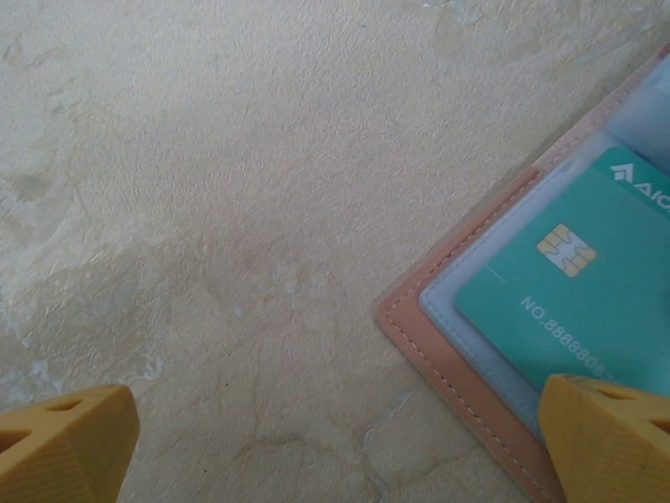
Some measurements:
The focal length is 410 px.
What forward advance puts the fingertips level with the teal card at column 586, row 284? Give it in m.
0.012 m

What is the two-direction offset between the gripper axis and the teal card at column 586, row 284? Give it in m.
0.059 m right / 0.023 m up

